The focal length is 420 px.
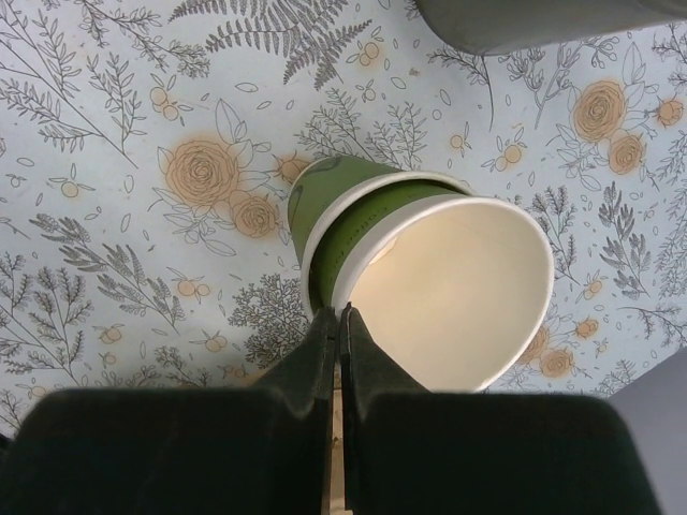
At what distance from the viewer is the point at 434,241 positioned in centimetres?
19.3

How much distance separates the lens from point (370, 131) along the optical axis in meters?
0.264

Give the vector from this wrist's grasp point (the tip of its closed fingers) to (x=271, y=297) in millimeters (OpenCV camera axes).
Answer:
(-49, 6, 144)

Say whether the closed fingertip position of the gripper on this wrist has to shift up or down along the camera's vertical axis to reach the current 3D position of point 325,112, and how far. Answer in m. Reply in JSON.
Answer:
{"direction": "up", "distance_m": 0.110}

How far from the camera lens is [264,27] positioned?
23.3 centimetres

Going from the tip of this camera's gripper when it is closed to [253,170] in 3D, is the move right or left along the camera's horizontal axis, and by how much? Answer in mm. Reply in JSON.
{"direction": "left", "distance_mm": 54}

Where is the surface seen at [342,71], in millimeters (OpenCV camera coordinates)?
(-1, -113, 248)

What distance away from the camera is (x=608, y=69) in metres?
0.274

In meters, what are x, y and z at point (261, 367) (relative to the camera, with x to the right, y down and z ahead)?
(-0.061, 0.078, 0.313)

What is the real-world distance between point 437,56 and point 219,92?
0.132m

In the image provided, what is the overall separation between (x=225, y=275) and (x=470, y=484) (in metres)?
0.267

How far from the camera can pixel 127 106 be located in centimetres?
23.6

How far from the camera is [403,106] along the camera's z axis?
261mm

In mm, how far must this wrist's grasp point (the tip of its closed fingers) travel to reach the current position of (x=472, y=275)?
70

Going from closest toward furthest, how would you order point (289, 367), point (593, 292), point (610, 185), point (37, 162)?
point (289, 367) < point (37, 162) < point (610, 185) < point (593, 292)

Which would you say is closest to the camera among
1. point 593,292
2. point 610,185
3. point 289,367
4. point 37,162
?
point 289,367

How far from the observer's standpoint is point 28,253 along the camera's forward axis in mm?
256

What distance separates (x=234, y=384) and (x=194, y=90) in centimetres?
20.4

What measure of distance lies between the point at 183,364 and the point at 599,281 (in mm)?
327

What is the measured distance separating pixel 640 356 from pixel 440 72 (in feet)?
1.021

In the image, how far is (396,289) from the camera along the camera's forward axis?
0.657 ft

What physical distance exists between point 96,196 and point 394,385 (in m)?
0.240

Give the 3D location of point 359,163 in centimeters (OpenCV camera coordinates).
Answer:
(0.8, -5.4, 23.0)

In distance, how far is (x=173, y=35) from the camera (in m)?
0.227

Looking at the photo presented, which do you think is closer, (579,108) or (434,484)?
(434,484)

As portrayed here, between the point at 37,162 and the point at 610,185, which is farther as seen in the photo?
the point at 610,185

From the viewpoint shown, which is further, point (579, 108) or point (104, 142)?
point (579, 108)
